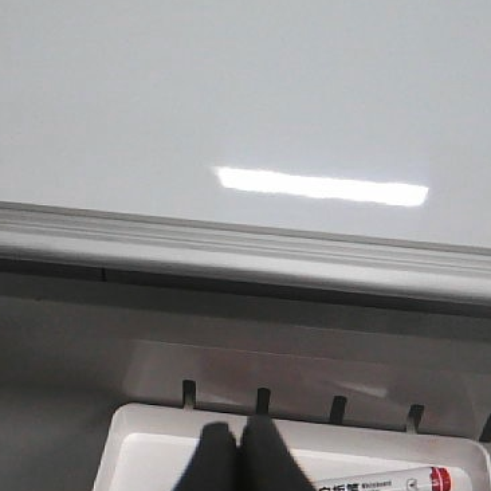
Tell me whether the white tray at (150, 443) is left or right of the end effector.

left

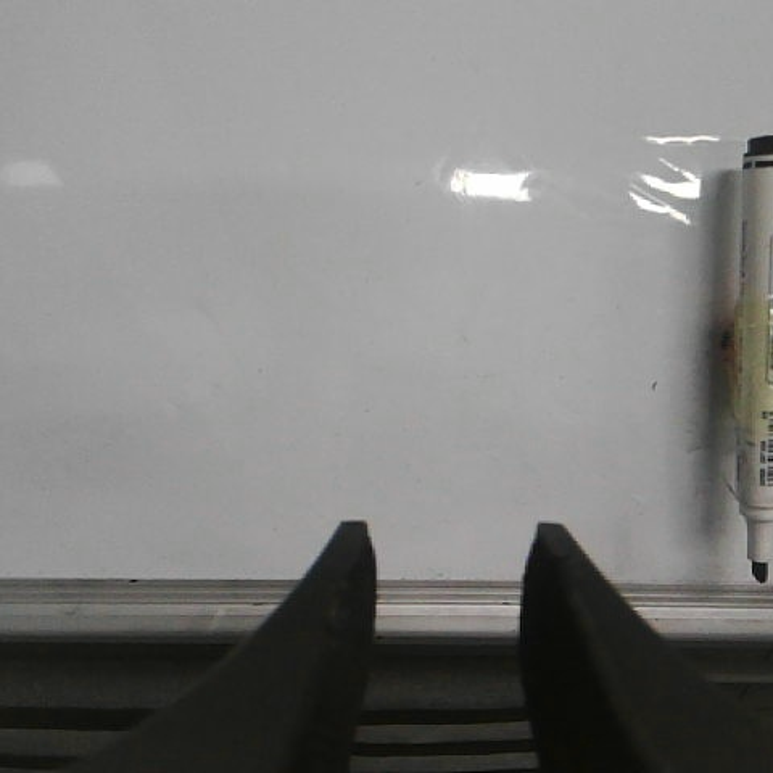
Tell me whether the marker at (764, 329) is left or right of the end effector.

right

